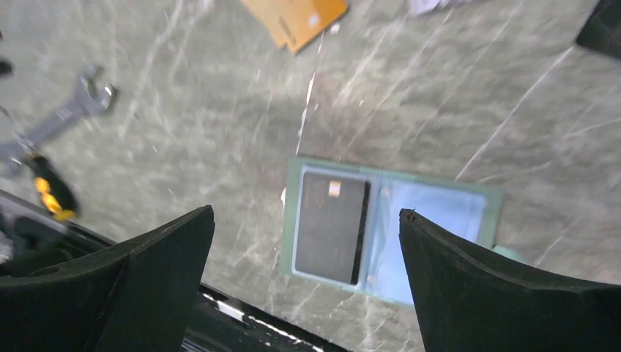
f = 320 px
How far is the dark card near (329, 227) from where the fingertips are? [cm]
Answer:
11.7 centimetres
